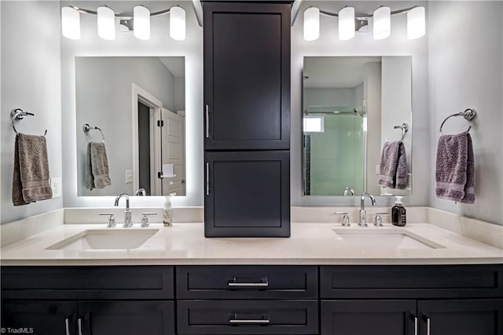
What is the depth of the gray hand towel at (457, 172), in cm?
148.7
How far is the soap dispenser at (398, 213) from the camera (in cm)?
182.0
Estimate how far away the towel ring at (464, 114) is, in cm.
152.9
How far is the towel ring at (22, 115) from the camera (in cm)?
151.3
